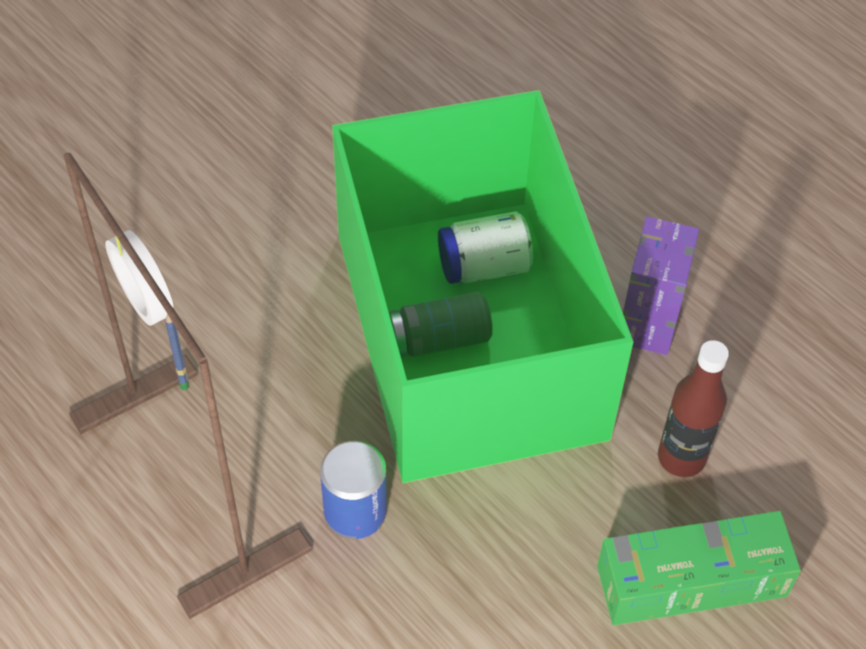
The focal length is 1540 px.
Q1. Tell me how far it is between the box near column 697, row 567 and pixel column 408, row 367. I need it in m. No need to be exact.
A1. That's roughly 0.4 m.

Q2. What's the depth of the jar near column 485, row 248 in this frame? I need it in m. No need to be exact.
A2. About 1.9 m from the camera.

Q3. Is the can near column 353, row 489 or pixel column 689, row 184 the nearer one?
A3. Pretty sure it's the can near column 353, row 489.

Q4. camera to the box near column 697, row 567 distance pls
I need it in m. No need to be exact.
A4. Maybe 1.7 m.

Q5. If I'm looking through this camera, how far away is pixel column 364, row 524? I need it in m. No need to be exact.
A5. Somewhere near 1.8 m.

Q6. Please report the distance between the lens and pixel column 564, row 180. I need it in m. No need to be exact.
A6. 1.8 m or so.

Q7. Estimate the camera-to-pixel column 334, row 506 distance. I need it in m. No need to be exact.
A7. Depth: 1.7 m.

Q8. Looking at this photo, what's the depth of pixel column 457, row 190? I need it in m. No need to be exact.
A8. It's about 2.0 m away.

